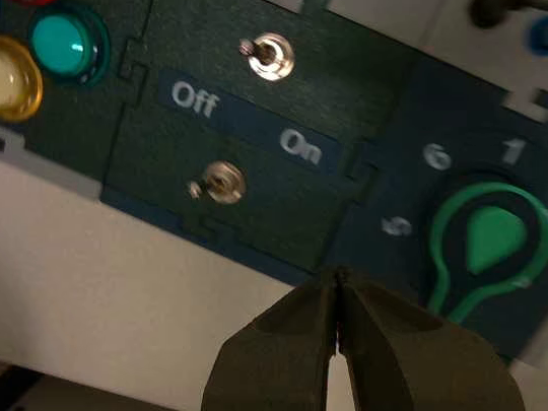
How far off is the point at (260, 268) from whoever took this picture?
[A] 33.5 centimetres
[B] 19.5 centimetres
[C] 11.3 centimetres
B
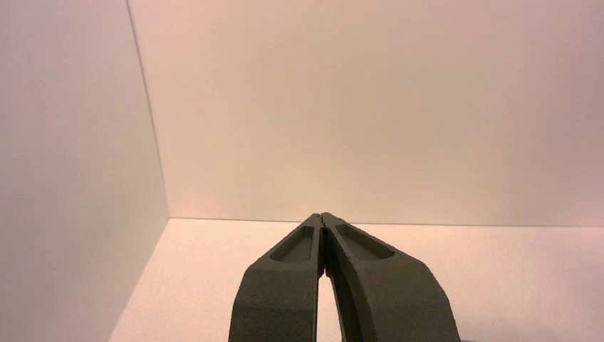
How far off is the point at (189, 188) from whoever took this picture?
[A] 28.8 centimetres
[B] 63.0 centimetres
B
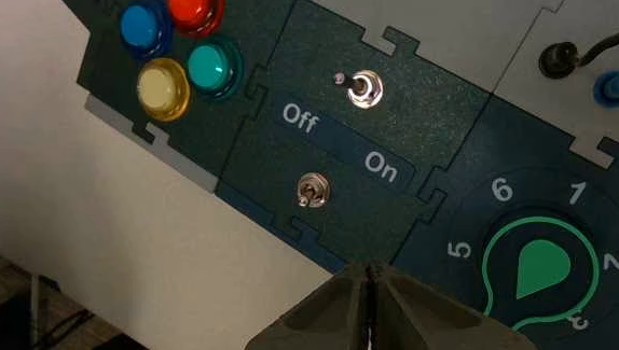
How far off is the point at (120, 171) from whoever took this picture?
[A] 18.3 centimetres
[B] 84.4 centimetres
[C] 181.3 centimetres
[D] 39.2 centimetres
D
